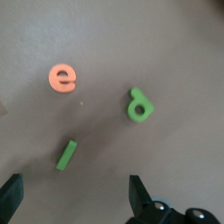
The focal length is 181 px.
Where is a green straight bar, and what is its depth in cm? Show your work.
Position in the image: (65, 154)
Opposite edges: (59, 169), (74, 140)
Apparent size = sqrt((74 - 59)^2 + (169 - 140)^2) = 33 px
Actual size ≈ 3.4 cm
Depth = focal length * actual size / apparent size = 181 * 3.4 / 33 = 18.6 cm
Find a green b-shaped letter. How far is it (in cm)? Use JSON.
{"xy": [139, 105], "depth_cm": 18.7}
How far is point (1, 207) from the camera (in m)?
0.11
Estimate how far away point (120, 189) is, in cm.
20.3
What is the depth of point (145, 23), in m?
0.17
